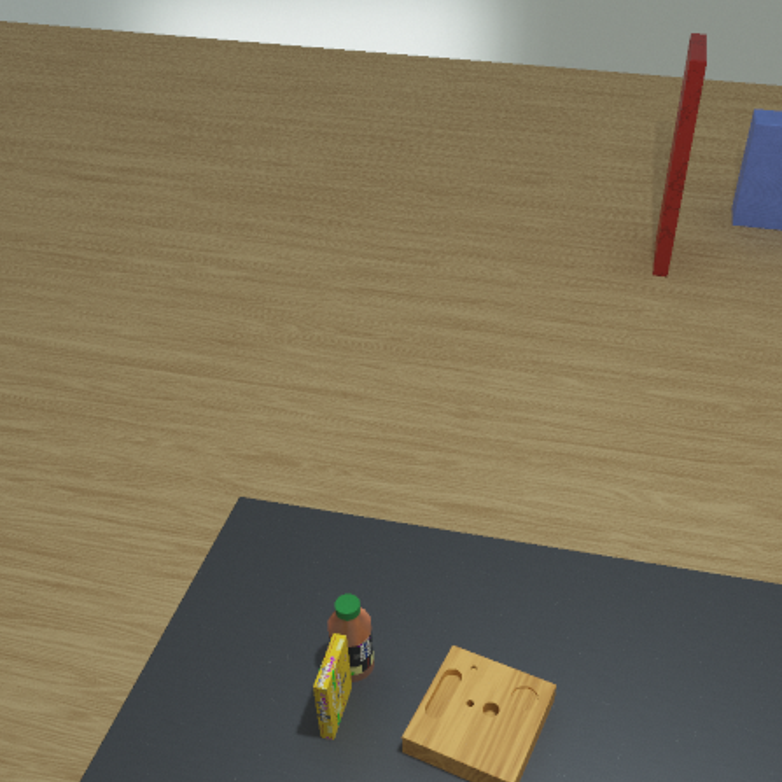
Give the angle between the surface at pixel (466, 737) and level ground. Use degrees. 0°
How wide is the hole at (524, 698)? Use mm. 33 mm
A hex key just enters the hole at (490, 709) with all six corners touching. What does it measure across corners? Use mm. 20 mm
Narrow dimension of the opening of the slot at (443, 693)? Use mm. 24 mm
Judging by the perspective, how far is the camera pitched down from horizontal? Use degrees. 38°
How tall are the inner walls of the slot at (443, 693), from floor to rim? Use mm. 13 mm
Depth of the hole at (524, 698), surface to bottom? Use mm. 4 mm
